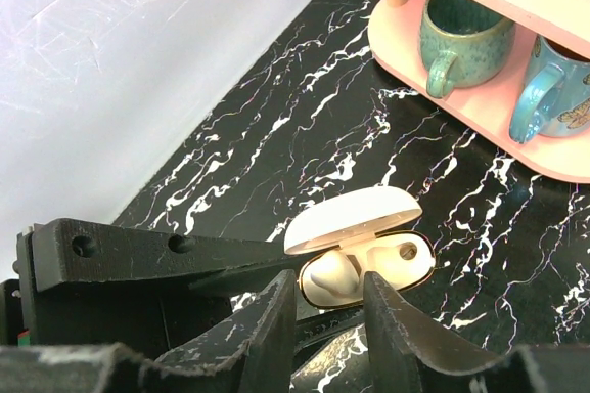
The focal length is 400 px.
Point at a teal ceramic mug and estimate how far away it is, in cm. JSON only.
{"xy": [466, 39], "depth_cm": 40.3}
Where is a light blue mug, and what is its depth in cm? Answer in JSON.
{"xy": [569, 88], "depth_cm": 35.7}
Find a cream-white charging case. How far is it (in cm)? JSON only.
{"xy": [344, 226], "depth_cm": 14.5}
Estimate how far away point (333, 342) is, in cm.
43.7
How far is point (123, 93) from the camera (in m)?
0.528
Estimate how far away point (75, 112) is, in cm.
49.4
